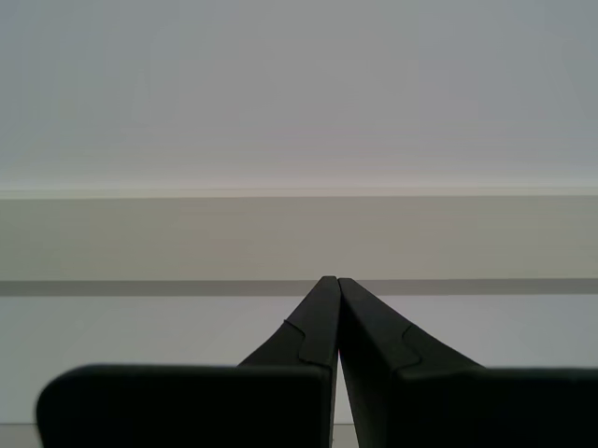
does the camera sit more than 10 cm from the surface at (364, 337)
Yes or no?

No.

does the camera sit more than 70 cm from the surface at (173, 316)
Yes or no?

No.

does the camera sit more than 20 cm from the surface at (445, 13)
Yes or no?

Yes.

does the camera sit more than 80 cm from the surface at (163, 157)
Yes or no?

No.

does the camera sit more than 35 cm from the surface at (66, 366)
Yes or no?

Yes.

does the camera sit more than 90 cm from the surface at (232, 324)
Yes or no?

No.

